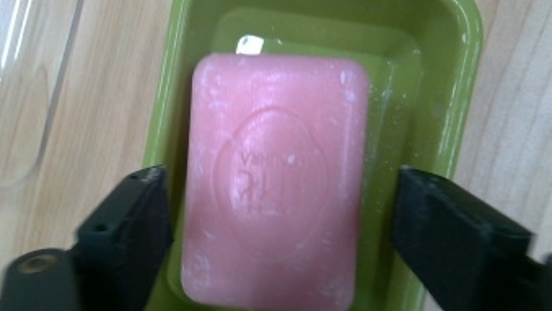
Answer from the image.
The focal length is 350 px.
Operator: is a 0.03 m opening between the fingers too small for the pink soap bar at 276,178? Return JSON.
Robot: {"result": true}
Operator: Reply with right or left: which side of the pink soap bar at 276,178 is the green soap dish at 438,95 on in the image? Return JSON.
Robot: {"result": "right"}
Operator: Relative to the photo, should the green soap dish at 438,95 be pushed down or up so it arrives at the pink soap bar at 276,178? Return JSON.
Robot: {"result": "down"}
